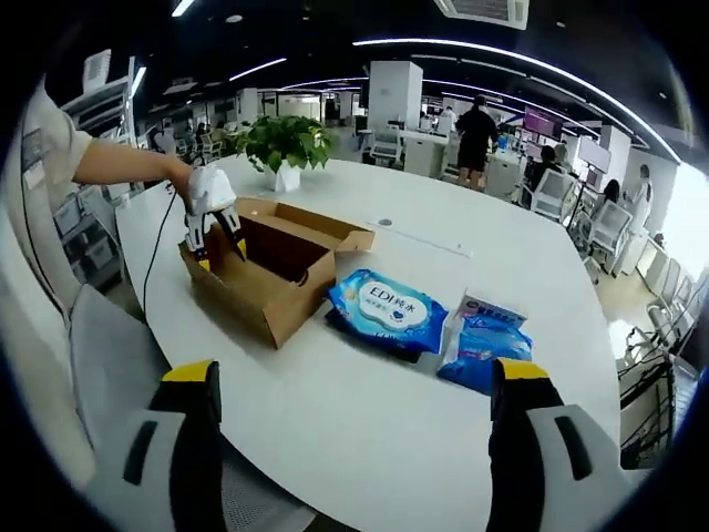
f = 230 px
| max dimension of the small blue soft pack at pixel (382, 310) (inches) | 7 |
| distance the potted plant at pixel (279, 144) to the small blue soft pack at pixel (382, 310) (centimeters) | 66 |
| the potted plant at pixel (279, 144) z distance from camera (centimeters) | 69 |
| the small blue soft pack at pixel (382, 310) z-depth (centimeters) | 33 |
